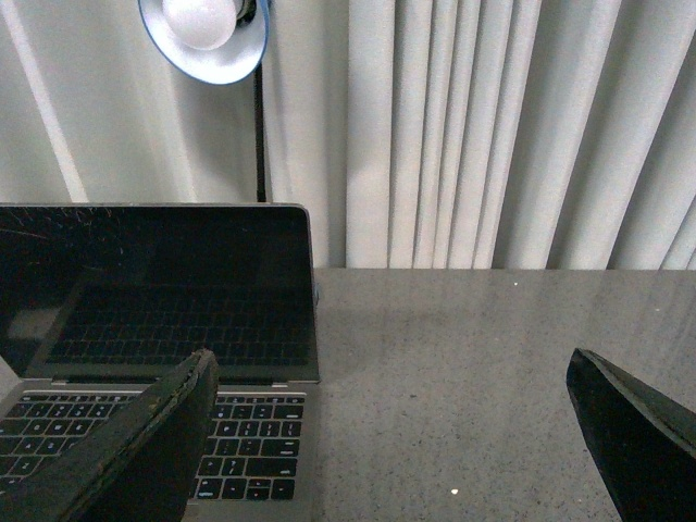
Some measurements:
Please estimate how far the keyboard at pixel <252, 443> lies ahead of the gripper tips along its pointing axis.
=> about 173 mm
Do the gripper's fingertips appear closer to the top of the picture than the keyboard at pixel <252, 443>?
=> yes
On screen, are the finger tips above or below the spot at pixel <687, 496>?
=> above
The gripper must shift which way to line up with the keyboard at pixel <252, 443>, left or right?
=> left
